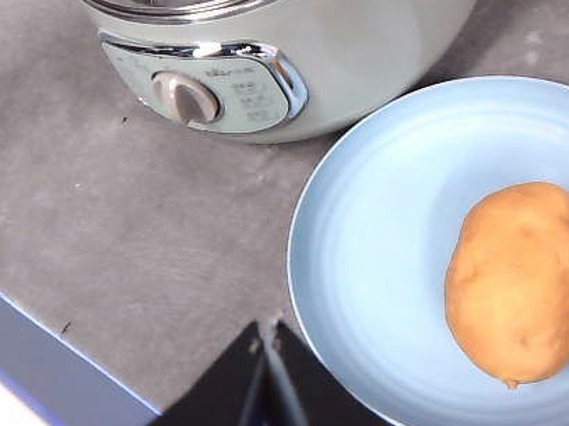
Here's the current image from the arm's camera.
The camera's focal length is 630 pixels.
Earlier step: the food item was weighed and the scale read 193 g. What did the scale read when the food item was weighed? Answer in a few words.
193 g
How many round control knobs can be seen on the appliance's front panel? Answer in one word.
One
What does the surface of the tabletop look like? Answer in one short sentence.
It is a mottled grey-brown with a few small dark specks.
Which of these two is further from the camera: pixel (146, 221), pixel (297, 278)? Answer in a sentence.
Pixel (146, 221) is further away.
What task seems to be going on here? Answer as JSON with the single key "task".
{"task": "moving a rounded orange-brown food-like item between a plate and a cooking pot"}
If you measured from the camera, would pixel (150, 45) or pixel (182, 215) be closer? Answer in a sentence.
The closer one is pixel (150, 45).
Tell me how far into the scene pixel (245, 296) sits, measured from the camera. A rough figure will do. Answer in a sentence.
It's about 38cm away.
How far does the camera sit from the plate at (396, 233)? A rough figure will do. Answer in a sentence.
I'd say 36cm.
